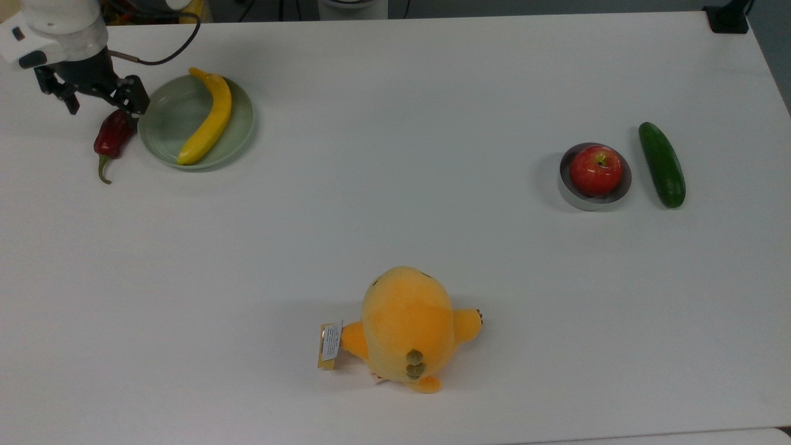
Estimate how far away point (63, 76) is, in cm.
74.9
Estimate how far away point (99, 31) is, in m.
0.71
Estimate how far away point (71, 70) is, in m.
0.73
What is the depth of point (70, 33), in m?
0.68
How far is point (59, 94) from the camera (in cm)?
82.5
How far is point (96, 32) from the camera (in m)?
0.70
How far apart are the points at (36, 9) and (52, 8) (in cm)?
2.0
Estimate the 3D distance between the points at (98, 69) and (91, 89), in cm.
5.3
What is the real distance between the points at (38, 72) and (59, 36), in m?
0.15
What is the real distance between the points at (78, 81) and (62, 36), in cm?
9.1
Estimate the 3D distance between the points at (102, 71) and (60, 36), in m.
0.09
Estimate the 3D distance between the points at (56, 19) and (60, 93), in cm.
19.7
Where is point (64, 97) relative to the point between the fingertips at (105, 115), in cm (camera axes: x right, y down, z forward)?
-3.7, -1.8, -4.8
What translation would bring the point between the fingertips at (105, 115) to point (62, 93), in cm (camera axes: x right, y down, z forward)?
-3.5, -2.3, -5.7
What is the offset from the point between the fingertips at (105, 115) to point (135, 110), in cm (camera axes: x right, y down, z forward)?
6.3, -0.1, -3.3
